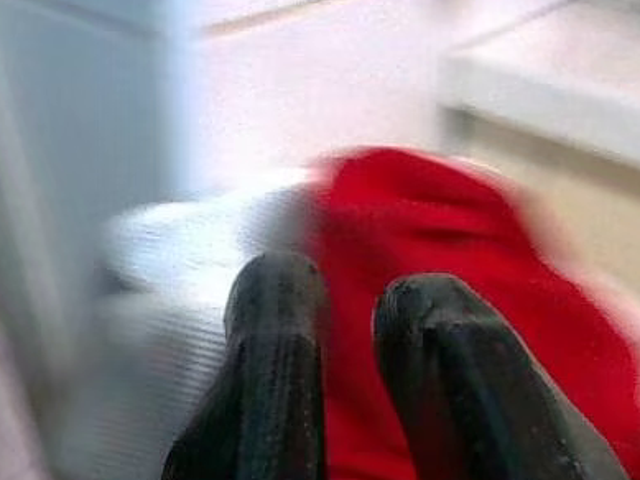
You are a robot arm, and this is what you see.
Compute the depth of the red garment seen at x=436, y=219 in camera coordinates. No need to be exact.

0.18 m.

